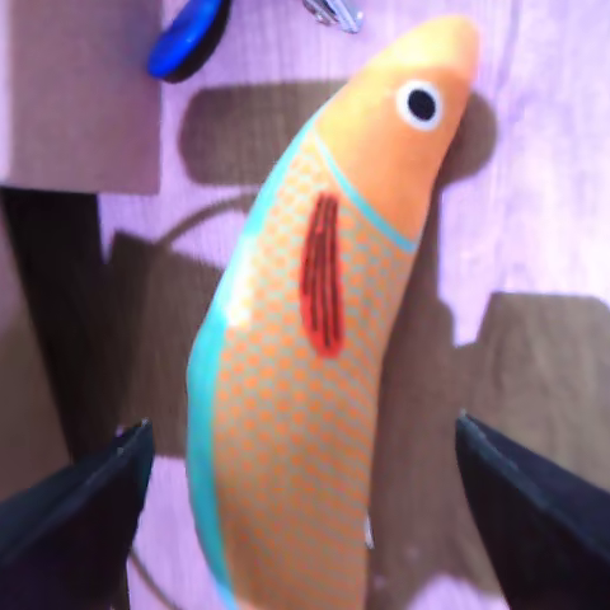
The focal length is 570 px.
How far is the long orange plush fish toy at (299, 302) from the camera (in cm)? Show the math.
True size: about 4.6 cm
Endpoints: (218, 286), (393, 322)
Apparent size = sqrt((393 - 218)^2 + (322 - 286)^2) = 179 px
Distance from the camera = focal length * true size / apparent size = 570 * 4.6 / 179 = 14.6 cm
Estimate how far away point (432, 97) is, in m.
0.138
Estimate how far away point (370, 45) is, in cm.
16.9
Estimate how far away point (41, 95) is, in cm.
14.2
